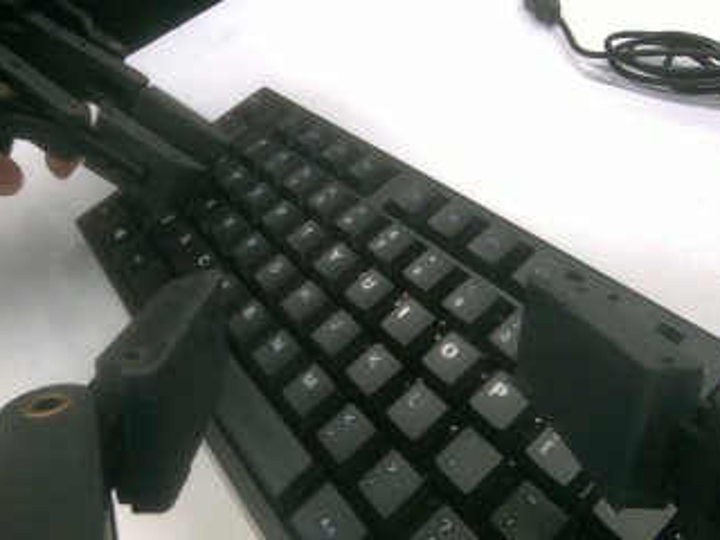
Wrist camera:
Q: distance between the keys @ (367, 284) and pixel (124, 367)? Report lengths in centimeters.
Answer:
roughly 11.3 cm
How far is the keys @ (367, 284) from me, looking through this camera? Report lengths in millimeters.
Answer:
roughly 171 mm
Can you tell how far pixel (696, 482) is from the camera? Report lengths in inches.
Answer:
roughly 2.5 in
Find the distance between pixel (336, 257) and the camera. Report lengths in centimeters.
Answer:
roughly 18.2 cm
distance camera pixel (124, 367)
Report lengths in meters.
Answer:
roughly 0.064 m
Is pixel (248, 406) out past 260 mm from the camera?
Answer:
no
